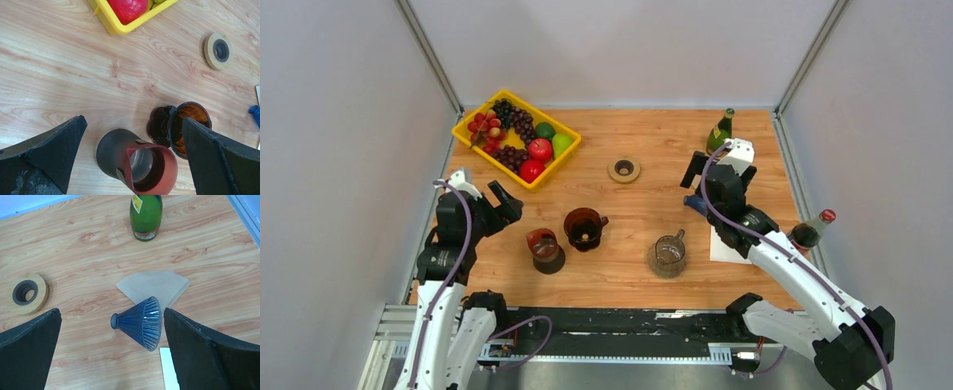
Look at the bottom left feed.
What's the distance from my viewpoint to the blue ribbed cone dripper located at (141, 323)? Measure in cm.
28.6 cm
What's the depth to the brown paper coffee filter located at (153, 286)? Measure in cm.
38.0 cm
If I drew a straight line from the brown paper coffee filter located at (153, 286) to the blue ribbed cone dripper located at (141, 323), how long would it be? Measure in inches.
4.6 in
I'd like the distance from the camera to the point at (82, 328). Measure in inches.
14.2 in
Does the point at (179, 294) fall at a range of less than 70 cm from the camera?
Yes
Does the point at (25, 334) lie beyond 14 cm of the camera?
No
